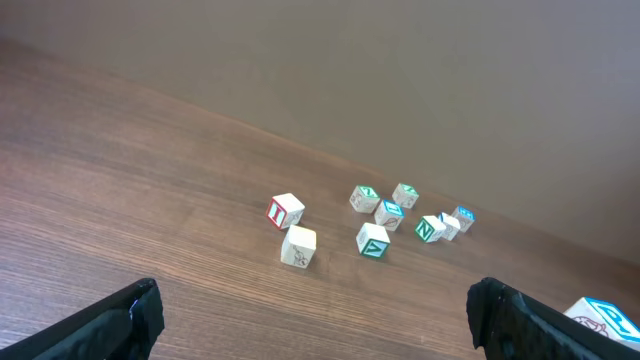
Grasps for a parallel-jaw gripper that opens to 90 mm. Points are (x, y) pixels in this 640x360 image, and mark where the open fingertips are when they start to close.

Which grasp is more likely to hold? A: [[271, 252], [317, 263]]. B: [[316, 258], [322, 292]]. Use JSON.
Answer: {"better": "A", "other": "finger_hits_object"}

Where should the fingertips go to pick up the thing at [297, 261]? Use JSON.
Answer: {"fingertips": [[271, 245], [317, 259]]}

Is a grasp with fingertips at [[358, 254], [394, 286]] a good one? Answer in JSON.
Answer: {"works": false, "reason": "slips"}

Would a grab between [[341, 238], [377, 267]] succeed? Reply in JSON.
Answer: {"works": false, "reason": "slips"}

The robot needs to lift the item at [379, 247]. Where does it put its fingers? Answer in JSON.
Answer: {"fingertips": [[352, 232], [385, 260]]}

